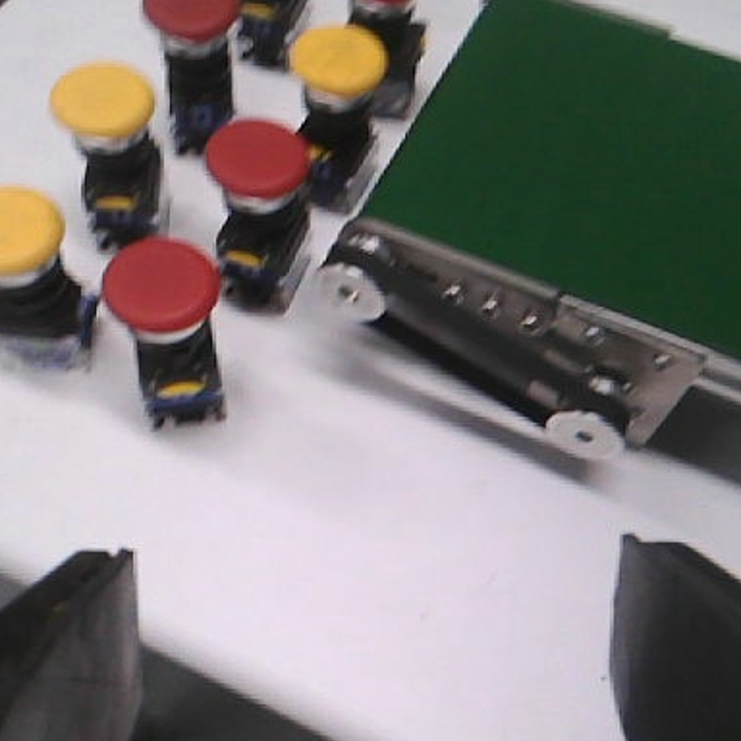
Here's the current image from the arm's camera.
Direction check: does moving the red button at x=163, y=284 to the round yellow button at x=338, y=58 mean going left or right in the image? Right
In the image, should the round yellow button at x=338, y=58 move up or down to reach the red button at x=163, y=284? Down
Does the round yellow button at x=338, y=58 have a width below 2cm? No
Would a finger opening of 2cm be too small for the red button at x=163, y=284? Yes
